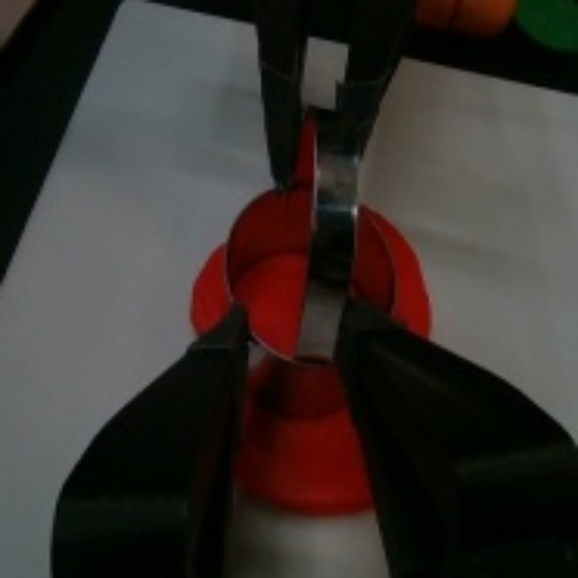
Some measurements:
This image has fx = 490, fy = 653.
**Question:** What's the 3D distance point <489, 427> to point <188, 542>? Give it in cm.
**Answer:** Approx. 5.0 centimeters

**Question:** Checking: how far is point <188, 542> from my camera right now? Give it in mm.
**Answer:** Approx. 72 millimeters

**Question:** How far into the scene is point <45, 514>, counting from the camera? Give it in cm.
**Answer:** Approx. 12.5 centimeters

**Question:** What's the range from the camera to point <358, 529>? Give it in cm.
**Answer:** Approx. 13.7 centimeters

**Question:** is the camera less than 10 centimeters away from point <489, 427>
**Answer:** Yes

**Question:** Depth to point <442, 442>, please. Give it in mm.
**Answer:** Approx. 79 millimeters

